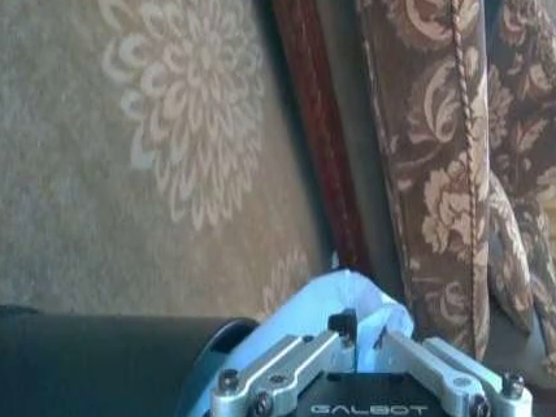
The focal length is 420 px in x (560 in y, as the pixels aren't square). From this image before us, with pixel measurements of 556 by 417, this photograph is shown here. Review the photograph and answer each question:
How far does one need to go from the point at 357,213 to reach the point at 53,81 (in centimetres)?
74.1

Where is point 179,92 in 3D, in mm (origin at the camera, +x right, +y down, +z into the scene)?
(-153, -139, 695)

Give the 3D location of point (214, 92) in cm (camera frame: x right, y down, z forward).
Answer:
(-11.1, -15.8, 78.4)

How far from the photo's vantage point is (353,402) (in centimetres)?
13.7

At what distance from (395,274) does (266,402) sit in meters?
1.066

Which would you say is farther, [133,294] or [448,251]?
[448,251]

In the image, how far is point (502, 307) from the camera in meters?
1.237

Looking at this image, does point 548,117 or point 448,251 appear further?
point 548,117

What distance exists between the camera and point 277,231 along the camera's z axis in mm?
993

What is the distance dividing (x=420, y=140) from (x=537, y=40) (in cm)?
83.9

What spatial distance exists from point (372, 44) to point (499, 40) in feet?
2.610

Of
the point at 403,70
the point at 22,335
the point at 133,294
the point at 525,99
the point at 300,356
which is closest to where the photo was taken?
the point at 300,356

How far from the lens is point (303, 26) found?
835 mm

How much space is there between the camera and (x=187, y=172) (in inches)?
28.02

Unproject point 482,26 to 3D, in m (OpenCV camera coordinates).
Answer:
(0.380, -0.254, 0.733)

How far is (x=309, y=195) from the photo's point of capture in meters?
1.178

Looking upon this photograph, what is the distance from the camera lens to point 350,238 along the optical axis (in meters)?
1.120

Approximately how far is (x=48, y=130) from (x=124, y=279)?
17.0 centimetres

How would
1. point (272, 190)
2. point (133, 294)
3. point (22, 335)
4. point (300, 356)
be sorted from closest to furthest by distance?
point (300, 356) → point (22, 335) → point (133, 294) → point (272, 190)

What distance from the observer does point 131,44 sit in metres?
0.608

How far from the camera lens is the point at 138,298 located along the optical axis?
2.002 ft

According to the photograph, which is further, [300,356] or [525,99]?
[525,99]

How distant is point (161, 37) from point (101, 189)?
0.208 m
